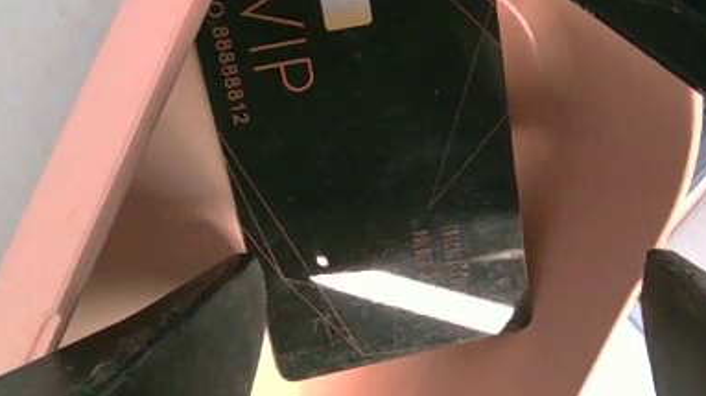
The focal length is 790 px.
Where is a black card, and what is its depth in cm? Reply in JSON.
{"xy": [349, 32], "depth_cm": 14.7}
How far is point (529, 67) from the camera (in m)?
0.178
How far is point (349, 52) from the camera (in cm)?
14.8
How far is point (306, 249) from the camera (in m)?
0.157
